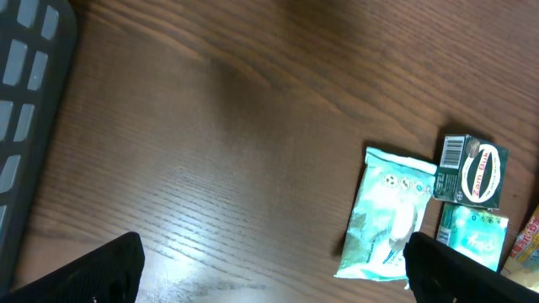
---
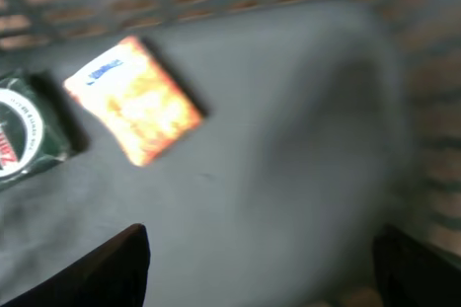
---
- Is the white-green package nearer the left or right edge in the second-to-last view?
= right
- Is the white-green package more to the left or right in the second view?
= left
